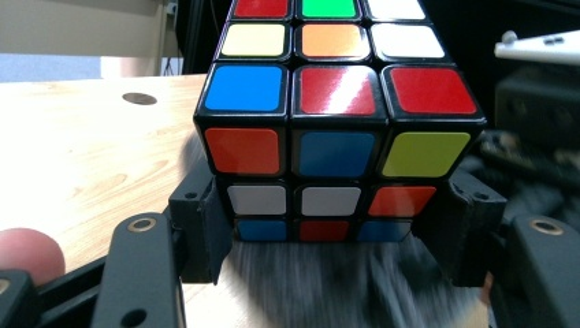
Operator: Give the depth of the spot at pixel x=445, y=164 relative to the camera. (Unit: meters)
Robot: It's 0.07 m away.
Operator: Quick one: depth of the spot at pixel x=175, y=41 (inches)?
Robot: It's 72 in away.
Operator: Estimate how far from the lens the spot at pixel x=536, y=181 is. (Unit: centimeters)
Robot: Its depth is about 14 cm.
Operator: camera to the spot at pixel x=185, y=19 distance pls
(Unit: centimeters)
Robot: It's about 151 cm away.
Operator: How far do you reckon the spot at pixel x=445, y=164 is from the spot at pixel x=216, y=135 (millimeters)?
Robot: About 56 mm.
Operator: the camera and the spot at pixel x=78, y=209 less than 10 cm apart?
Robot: No.
